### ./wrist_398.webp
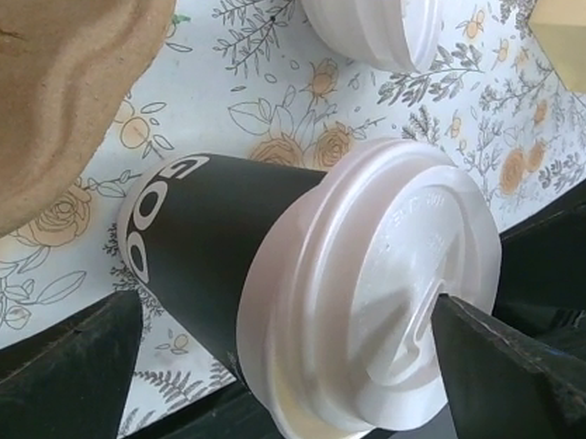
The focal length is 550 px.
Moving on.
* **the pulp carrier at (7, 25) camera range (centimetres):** 13.1
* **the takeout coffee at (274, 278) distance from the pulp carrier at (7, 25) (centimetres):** 8.8
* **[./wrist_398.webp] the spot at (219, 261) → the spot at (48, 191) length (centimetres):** 5.5
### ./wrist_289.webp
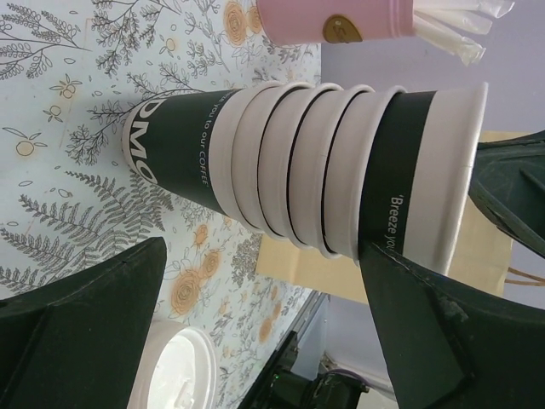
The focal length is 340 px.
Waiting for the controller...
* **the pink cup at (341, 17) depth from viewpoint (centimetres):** 32.6
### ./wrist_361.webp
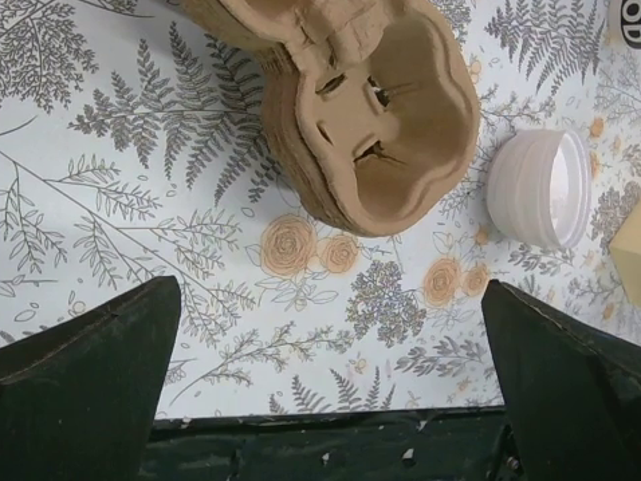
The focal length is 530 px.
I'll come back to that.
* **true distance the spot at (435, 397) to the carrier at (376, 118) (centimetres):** 25.8
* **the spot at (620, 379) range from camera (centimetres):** 7.8
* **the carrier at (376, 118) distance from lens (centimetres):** 29.7
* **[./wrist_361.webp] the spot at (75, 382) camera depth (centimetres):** 9.3
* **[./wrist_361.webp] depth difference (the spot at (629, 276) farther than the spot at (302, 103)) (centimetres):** 33.9
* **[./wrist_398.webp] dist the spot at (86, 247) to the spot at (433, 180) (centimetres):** 13.6
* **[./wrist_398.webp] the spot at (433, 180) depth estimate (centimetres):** 15.4
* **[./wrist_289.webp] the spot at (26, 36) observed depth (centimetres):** 17.2
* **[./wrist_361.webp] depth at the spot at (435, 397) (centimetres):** 44.4
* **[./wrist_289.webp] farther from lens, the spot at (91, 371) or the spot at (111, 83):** spot at (111, 83)
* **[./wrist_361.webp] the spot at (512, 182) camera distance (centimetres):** 37.6
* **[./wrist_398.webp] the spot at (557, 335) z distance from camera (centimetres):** 15.7
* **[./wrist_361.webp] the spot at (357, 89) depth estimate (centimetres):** 28.6
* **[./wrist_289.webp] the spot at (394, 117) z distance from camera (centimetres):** 13.1
